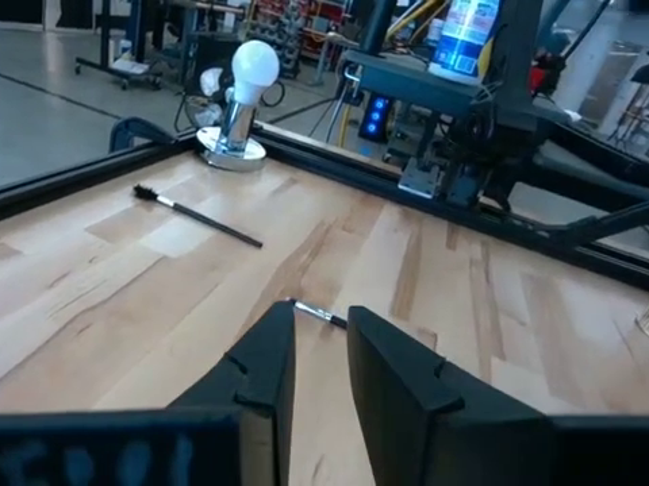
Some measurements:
Question: What's the approach-axis offset to the makeup brush near (145, 193) from the fingertips, in cm?
Answer: ~34.3 cm.

Question: Sideways, where's the makeup brush near (145, 193) compared to the fingertips, in cm?
Answer: 15.6 cm left.

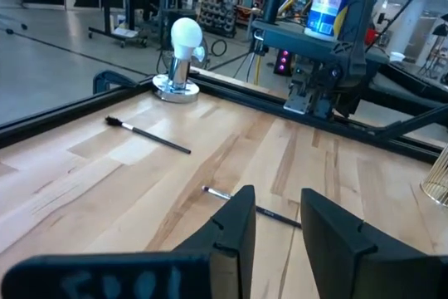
Question: What's the approach-axis offset to the makeup brush near (114, 121) from the fingertips, in cm?
Answer: ~31.3 cm.

Question: Sideways, where's the makeup brush near (114, 121) compared to the fingertips, in cm?
Answer: 23.6 cm left.

